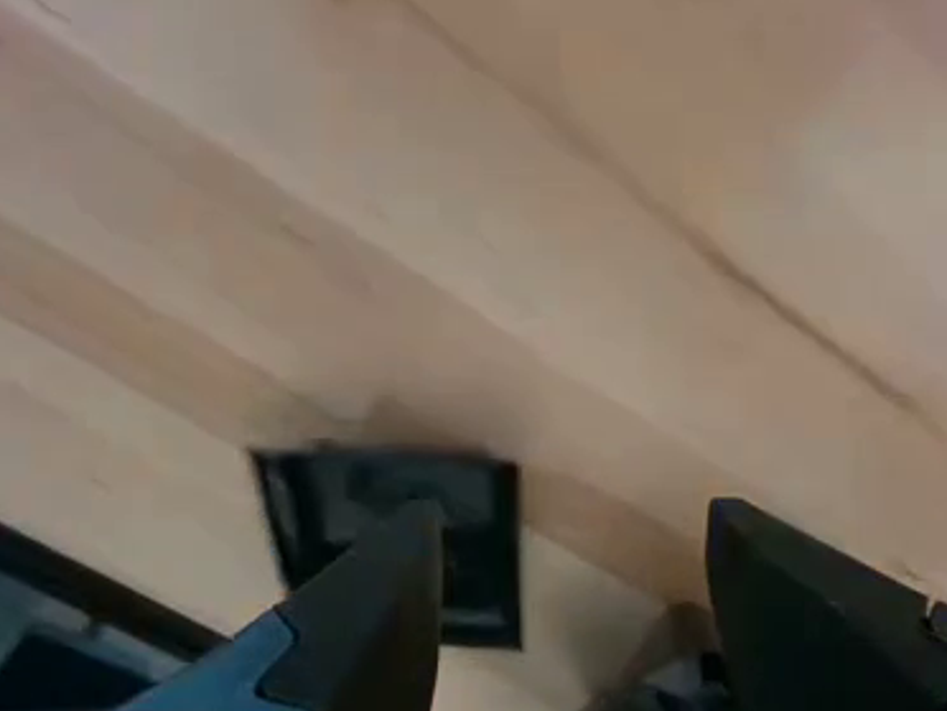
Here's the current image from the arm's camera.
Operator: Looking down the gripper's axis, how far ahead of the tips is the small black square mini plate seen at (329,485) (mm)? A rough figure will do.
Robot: 88 mm
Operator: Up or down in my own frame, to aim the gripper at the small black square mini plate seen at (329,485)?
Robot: Down
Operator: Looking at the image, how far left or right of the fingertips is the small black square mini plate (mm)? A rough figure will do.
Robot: Left by 56 mm
